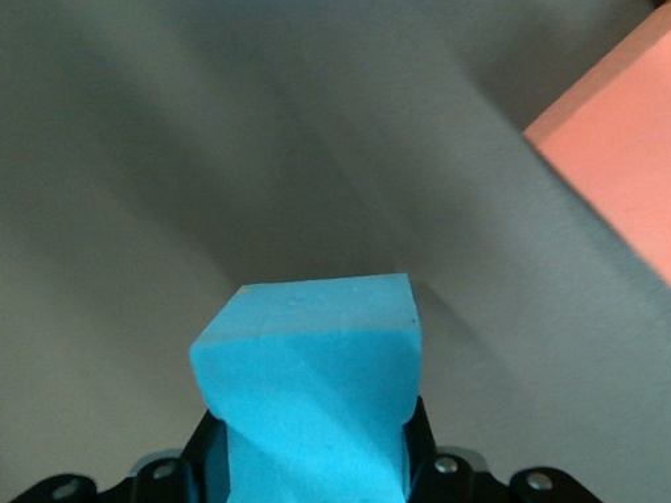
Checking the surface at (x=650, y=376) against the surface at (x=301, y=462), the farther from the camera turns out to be the surface at (x=650, y=376).
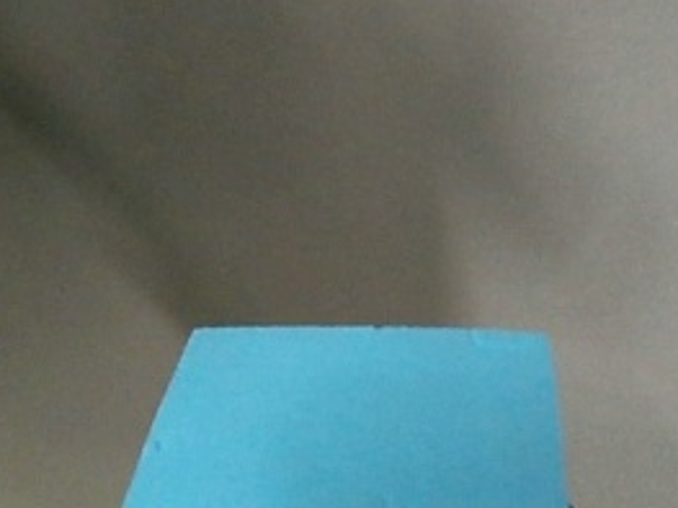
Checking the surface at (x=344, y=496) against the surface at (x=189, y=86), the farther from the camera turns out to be the surface at (x=189, y=86).
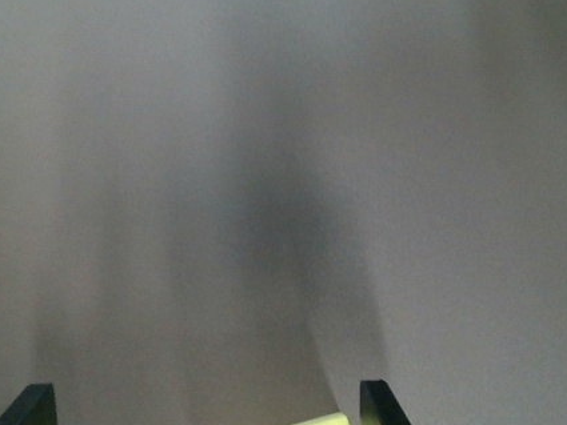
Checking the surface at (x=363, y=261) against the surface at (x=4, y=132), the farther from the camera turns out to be the surface at (x=4, y=132).
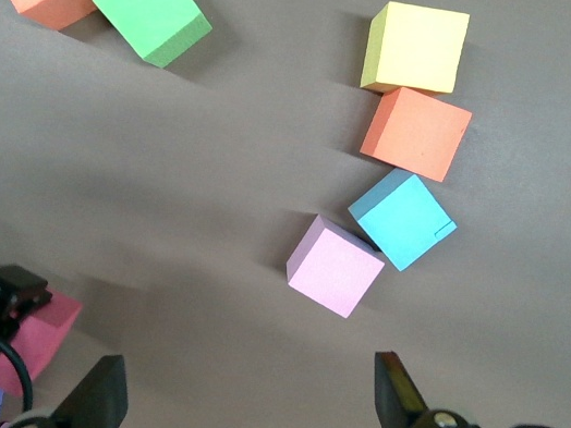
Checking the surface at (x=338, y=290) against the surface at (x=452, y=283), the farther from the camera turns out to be the surface at (x=452, y=283).
